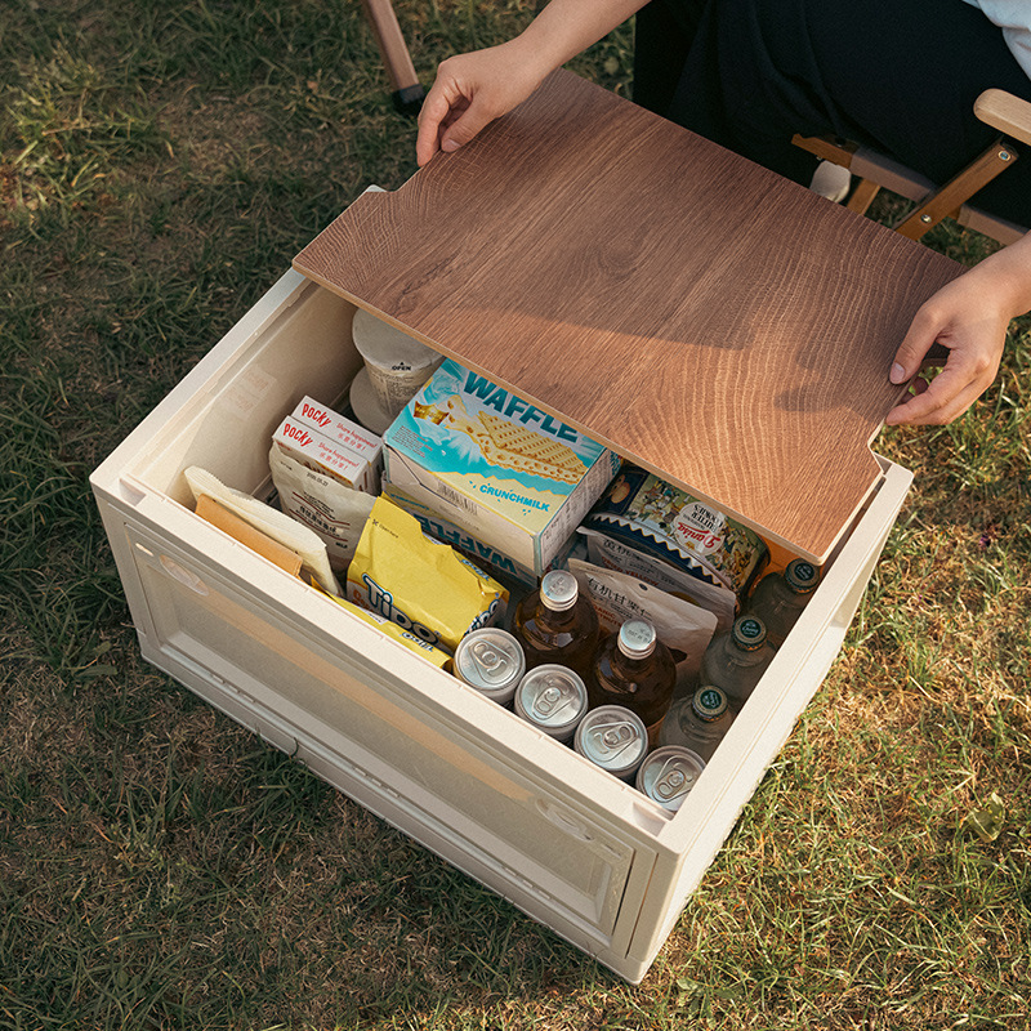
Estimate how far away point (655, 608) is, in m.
1.423
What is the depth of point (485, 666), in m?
1.331
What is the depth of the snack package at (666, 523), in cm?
144.2
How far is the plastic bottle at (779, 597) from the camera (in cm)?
144.4
